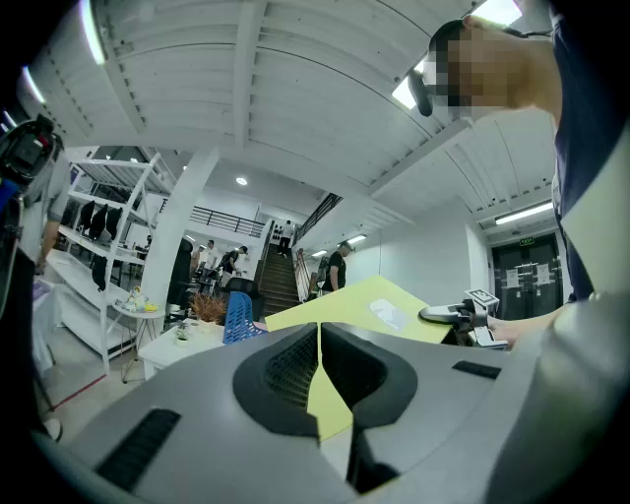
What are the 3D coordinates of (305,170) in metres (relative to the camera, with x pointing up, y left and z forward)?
(1.126, 0.139, 1.917)

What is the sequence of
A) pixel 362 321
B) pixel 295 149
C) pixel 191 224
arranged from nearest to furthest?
pixel 362 321 → pixel 295 149 → pixel 191 224

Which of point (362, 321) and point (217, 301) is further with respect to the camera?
point (217, 301)

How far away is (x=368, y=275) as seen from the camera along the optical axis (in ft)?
11.92

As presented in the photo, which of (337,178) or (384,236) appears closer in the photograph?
(337,178)

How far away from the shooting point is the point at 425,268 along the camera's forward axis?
7.468 feet

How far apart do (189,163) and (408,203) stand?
337.7cm

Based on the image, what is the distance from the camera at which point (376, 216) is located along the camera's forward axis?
3.06m

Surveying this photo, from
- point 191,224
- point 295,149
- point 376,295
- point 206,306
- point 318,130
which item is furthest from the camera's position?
point 191,224

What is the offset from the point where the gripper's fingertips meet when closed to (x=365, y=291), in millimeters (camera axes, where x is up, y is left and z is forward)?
(-43, -111, 228)

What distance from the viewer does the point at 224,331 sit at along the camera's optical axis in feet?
2.30

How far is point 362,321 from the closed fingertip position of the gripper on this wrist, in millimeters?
185

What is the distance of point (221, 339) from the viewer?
0.72 meters

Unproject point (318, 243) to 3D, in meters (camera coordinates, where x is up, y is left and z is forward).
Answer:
(0.282, -0.100, 5.316)

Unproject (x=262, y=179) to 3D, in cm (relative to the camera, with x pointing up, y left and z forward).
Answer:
(317.4, 235.0, 597.7)

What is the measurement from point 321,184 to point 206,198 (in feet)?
22.43

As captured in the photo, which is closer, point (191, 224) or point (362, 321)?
point (362, 321)

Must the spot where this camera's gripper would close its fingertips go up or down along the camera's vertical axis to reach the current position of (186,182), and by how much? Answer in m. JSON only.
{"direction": "up", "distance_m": 0.839}

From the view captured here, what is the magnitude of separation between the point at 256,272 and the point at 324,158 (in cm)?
261.3

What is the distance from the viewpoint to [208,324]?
720 mm

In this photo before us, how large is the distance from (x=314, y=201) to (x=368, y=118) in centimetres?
595.9

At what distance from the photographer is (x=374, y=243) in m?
3.68

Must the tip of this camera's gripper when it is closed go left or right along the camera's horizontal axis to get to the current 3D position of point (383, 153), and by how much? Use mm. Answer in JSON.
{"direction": "right", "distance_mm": 847}

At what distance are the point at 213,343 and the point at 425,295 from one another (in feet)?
9.51

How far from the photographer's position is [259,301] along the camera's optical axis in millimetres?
1474

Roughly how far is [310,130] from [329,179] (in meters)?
0.73

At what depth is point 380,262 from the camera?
11.014 ft
